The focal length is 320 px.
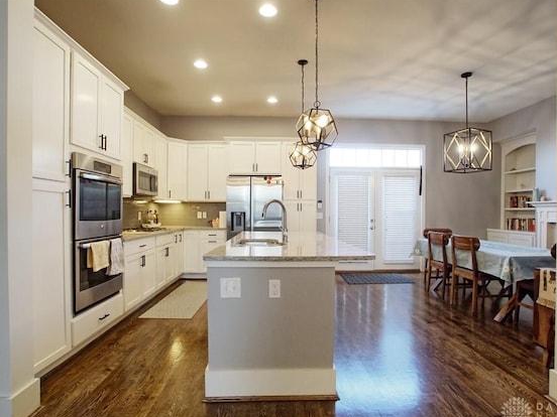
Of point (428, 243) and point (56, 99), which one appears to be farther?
point (428, 243)

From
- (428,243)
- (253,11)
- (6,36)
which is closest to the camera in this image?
(6,36)

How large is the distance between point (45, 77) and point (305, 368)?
8.66 feet

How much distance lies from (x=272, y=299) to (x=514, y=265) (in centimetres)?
257

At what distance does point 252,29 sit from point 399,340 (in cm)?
326

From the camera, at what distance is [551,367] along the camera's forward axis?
234cm

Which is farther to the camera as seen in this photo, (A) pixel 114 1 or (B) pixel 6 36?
(A) pixel 114 1

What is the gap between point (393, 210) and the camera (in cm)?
619

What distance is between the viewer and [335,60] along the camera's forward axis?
372 centimetres

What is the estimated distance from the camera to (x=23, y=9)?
1908 mm

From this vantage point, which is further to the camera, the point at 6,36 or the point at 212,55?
the point at 212,55

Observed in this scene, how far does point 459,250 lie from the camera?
3913 mm

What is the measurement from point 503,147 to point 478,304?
12.3 feet

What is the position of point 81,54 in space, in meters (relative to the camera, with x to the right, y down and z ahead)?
(-1.60, -1.25, 2.66)

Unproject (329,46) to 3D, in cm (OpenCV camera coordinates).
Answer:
(55, -174, 341)

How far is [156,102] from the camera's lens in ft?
17.4

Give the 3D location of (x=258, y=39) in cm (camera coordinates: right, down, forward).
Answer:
(-20, -174, 329)

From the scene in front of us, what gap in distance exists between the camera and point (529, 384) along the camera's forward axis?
213 cm

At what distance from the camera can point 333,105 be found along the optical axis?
5.29 metres

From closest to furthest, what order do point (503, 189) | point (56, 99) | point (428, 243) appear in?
point (56, 99) < point (428, 243) < point (503, 189)

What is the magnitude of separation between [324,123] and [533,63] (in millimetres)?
2976

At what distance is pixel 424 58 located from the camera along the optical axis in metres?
3.65

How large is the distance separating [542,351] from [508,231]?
3.66 metres
